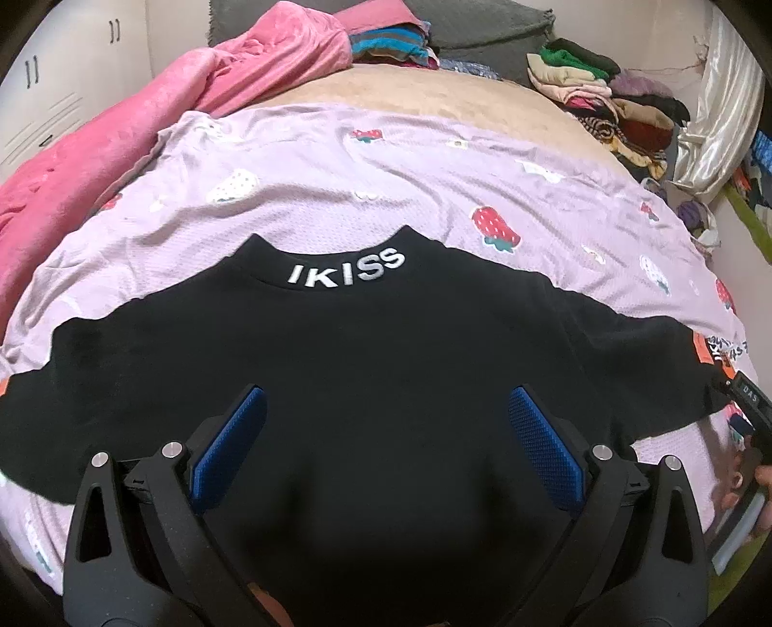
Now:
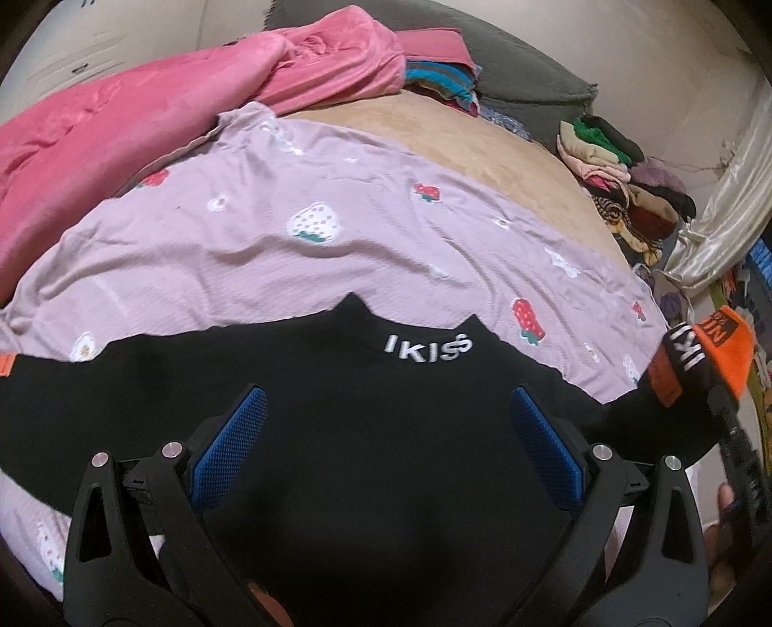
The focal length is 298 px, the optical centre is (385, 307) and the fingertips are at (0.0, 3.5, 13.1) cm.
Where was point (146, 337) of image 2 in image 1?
[79, 320]
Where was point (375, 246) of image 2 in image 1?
[287, 188]
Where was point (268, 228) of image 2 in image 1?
[188, 205]
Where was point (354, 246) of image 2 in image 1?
[264, 194]
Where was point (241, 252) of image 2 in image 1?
[158, 230]
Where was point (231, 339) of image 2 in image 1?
[145, 306]
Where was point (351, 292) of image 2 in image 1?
[254, 234]
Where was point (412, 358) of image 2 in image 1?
[321, 284]
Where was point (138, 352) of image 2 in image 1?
[71, 333]
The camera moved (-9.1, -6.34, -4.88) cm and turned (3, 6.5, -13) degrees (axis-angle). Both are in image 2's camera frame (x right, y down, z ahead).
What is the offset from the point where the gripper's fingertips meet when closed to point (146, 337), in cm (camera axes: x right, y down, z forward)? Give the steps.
Match in image 1: (79, 320)
Lens distortion: too large to triangulate
Depth ≈ 16.6 cm
Right of the camera ≈ -17.6 cm
Down from the camera ≈ 2.2 cm
From the fingertips = (right, down, depth) - fingertips = (-17.6, 2.2, 16.6) - (0.0, 3.5, 13.1) = (-17.6, -1.3, 3.5) cm
Would the fingertips close on that exact spot? no
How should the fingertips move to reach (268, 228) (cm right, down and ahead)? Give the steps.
Match in image 1: (188, 205)
Lens distortion: too large to triangulate
Depth ≈ 28.6 cm
Right of the camera ≈ -12.2 cm
Down from the camera ≈ -8.2 cm
From the fingertips = (right, down, depth) - fingertips = (-12.2, -8.2, 28.6) - (0.0, 3.5, 13.1) = (-12.2, -11.7, 15.5) cm
Would the fingertips close on that exact spot? no
